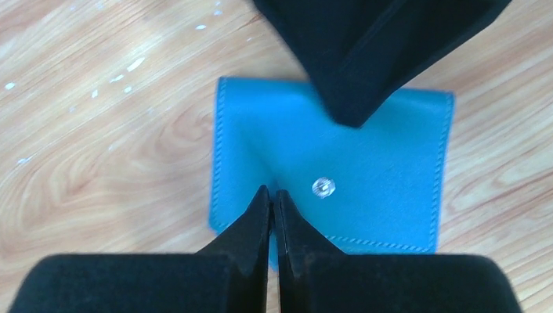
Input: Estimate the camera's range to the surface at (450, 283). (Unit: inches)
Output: 1.3 inches
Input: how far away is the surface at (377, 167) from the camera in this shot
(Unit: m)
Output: 0.150 metres
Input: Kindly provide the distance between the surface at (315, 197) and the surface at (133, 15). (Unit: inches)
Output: 5.0 inches
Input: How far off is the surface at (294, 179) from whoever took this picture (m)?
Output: 0.153 metres
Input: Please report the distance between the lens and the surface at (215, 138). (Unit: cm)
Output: 15.4 centimetres
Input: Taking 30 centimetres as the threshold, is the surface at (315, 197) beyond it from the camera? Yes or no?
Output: No
